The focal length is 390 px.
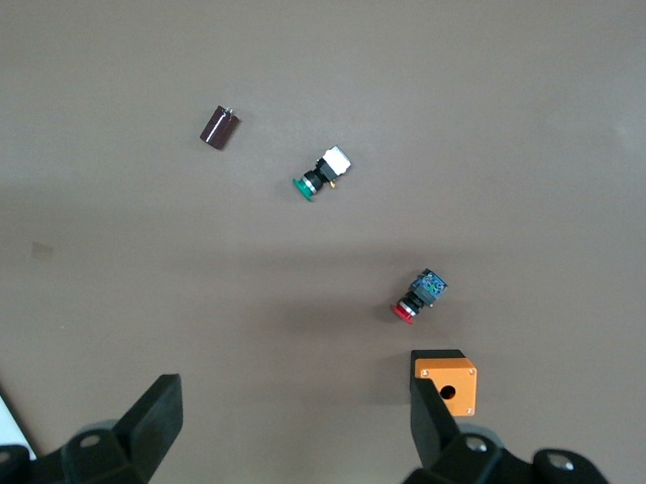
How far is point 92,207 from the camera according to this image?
55.5 centimetres

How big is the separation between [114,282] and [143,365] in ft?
0.440

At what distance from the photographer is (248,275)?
57.0 centimetres

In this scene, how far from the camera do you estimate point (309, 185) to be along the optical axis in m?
0.522

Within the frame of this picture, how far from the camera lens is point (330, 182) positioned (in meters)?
0.527

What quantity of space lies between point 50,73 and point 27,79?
33 mm

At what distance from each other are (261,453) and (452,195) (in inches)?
19.41

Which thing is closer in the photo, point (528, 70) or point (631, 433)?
point (528, 70)

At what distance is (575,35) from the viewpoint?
20.45 inches

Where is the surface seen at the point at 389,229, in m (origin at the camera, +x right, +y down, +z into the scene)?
(0.091, -0.020, 0.559)

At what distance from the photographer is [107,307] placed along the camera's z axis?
0.577m

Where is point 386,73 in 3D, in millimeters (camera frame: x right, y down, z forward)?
(82, -231, 527)

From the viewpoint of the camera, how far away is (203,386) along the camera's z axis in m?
0.596

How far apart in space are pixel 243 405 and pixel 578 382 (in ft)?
1.698

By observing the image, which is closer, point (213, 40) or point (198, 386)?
point (213, 40)

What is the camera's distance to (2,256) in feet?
1.855

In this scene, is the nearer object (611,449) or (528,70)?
(528,70)
